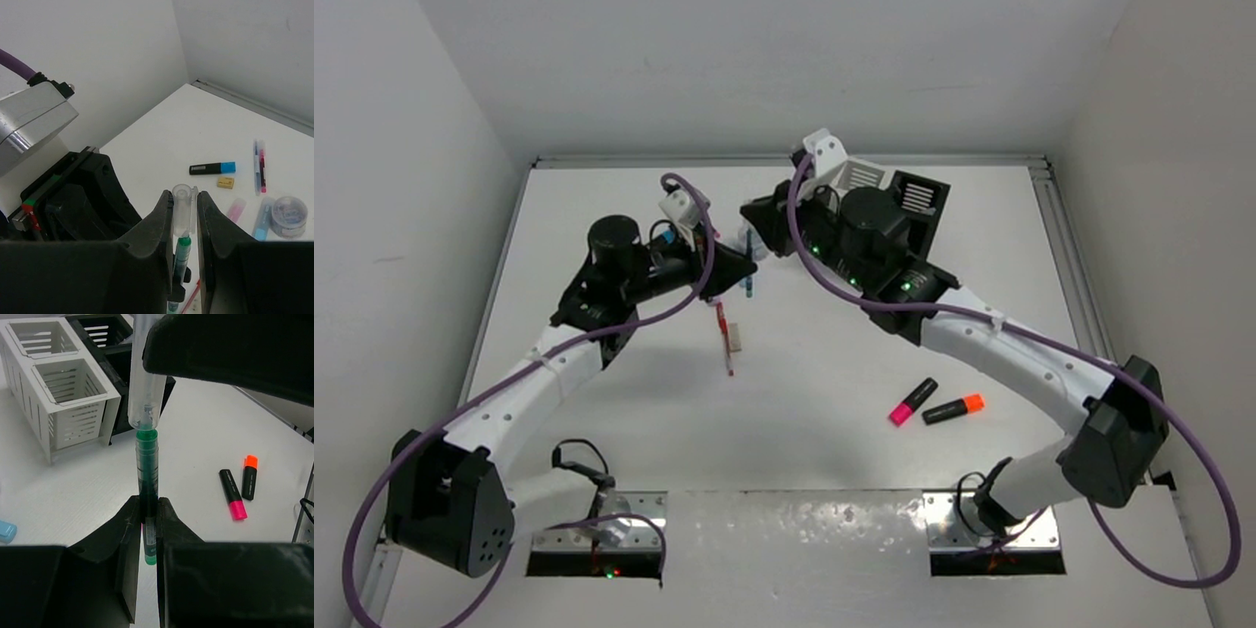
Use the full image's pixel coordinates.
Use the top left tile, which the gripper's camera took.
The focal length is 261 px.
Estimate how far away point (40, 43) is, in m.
0.585
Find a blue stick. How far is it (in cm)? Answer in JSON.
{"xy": [262, 220], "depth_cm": 48.5}
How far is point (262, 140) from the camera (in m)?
0.624
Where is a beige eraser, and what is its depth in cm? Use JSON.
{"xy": [224, 182], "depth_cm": 55.6}
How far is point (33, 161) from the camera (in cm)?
15.4
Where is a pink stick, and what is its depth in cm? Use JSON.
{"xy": [236, 209], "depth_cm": 51.4}
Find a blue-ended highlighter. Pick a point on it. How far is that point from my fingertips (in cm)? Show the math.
Where the fingertips would meet: pixel (186, 198), depth ≈ 14.9 cm
Blue-ended highlighter: pixel (212, 168), depth ≈ 58.3 cm
Ahead = object depth − fingertip depth = 58.3 − 14.9 = 43.4 cm
Right of the fingertips ≈ 5.3 cm
Down from the fingertips ≈ 0.3 cm
Distance = √(ahead² + right² + down²) = √(43.4² + 5.3² + 0.3²) = 43.7 cm
